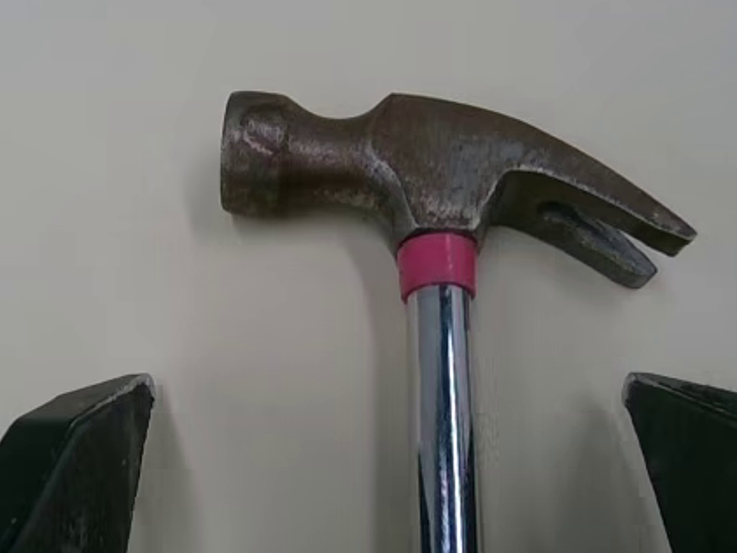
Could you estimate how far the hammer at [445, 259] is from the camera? 103 mm.
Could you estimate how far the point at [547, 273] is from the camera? 119 mm.
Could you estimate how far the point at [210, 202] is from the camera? 120 mm.
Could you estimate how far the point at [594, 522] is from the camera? 99 mm.
